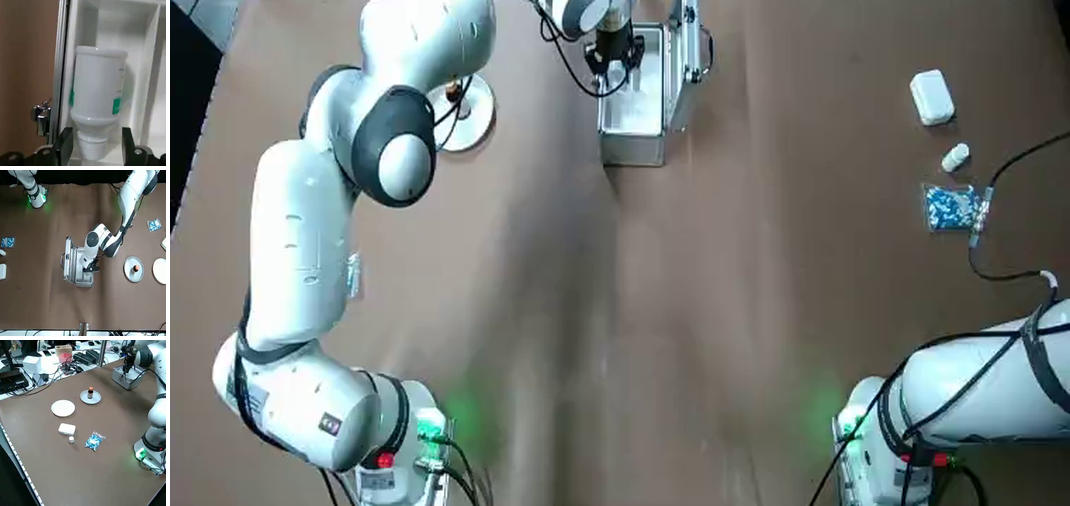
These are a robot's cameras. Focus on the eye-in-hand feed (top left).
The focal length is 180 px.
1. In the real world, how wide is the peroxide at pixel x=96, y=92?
4.3 cm
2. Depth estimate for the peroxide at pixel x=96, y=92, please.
14.3 cm
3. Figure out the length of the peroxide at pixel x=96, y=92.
9.8 cm
